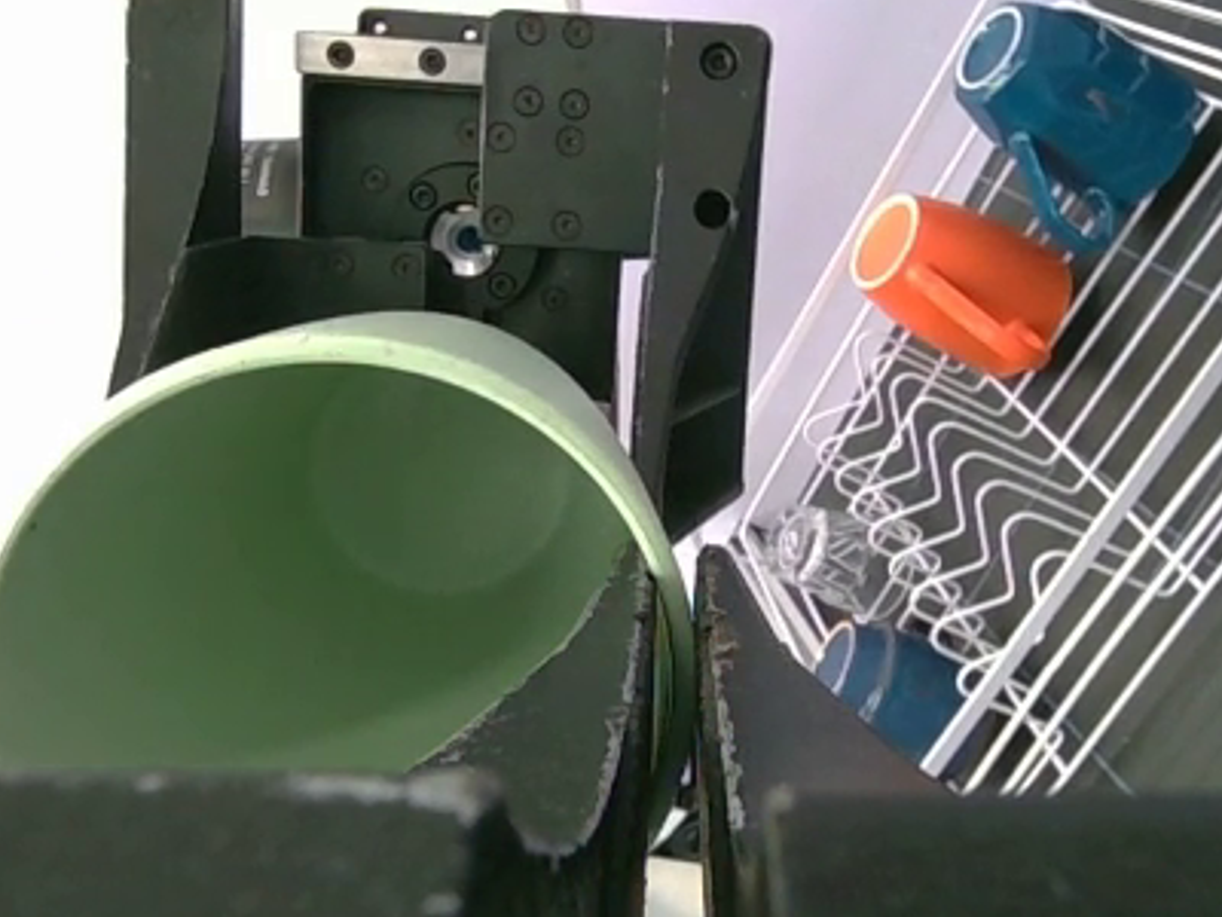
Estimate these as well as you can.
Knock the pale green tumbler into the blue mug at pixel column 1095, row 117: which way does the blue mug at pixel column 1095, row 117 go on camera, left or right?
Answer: right
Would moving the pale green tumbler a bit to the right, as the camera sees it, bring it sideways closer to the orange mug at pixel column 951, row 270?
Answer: yes
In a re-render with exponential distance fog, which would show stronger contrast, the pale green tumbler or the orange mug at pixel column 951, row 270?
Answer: the pale green tumbler
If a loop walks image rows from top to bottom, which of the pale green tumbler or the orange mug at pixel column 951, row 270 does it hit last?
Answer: the pale green tumbler
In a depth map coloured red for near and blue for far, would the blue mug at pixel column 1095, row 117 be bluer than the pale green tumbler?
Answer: yes
